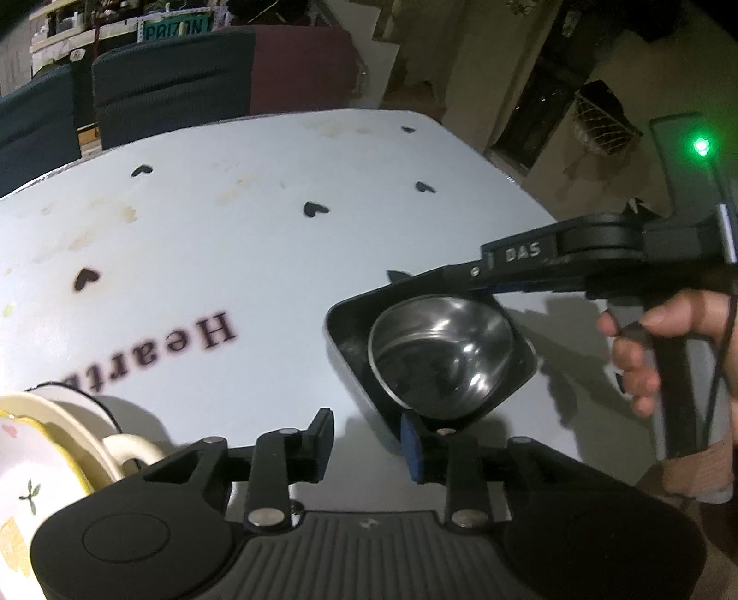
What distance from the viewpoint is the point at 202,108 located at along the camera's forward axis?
565 millimetres

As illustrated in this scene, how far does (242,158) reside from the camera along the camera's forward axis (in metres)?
0.328

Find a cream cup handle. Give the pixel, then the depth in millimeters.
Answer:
(127,450), 113 millimeters

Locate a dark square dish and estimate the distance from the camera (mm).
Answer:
[343,329], 198 mm

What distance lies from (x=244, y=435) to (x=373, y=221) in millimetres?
228

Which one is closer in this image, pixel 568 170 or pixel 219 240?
pixel 219 240

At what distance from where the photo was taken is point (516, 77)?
1.551 meters

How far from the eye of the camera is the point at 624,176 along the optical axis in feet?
4.256

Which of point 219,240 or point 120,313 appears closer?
point 120,313

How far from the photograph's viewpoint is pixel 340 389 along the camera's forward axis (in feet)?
0.716

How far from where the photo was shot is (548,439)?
9.38 inches

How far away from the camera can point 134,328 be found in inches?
7.72

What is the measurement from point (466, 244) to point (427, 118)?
1.213 feet

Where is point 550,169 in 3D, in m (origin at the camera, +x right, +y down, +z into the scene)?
(1.042, -1.018, 1.681)

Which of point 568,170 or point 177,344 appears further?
point 568,170

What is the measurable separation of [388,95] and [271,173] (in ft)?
7.159

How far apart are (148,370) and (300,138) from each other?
34.2cm

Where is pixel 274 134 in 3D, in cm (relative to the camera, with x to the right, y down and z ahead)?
(-13.0, -26.6, 37.3)

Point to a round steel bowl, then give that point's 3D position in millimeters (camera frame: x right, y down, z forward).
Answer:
(442, 355), at (38, 9, 193)

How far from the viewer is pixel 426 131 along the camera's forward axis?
1.617ft
